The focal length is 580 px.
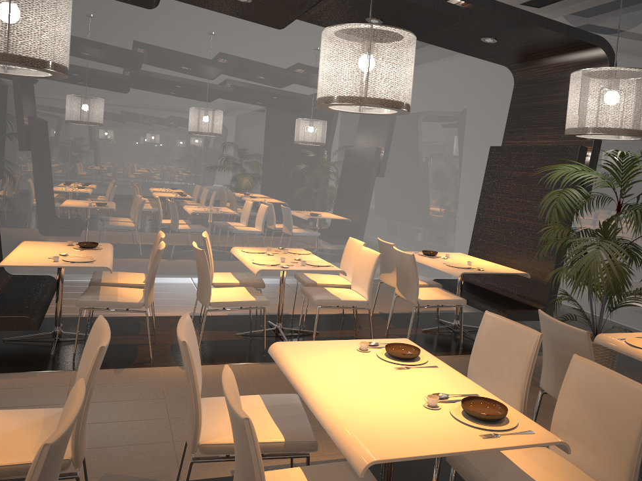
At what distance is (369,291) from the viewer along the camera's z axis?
510 centimetres

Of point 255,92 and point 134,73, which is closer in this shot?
point 134,73

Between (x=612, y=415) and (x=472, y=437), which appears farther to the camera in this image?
(x=612, y=415)

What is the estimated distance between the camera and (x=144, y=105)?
22.6 ft

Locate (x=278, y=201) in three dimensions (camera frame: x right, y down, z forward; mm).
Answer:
(-558, -521, 7630)

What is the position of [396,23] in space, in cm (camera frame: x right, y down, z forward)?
(71, -203, 530)

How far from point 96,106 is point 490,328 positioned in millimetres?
5427

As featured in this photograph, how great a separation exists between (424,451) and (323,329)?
3.87 m

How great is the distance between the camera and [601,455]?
2325 mm

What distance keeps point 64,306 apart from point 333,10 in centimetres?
392

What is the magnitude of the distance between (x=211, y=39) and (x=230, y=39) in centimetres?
24

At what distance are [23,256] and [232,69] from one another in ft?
12.2

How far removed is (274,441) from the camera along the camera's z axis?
244cm

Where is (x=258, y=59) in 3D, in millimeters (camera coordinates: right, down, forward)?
(-802, -2313, 7258)

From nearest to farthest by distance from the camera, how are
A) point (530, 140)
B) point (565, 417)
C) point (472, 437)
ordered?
point (472, 437)
point (565, 417)
point (530, 140)

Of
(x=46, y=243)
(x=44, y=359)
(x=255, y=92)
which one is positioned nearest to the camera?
(x=44, y=359)

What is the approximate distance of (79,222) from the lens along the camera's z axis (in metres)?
6.87

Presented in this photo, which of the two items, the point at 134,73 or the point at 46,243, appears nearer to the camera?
the point at 46,243

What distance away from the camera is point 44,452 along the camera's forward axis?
4.81 ft

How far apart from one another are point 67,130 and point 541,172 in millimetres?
5290

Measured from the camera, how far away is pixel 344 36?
3.50 meters

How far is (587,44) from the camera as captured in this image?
17.5 feet

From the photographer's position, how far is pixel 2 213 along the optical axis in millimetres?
6582
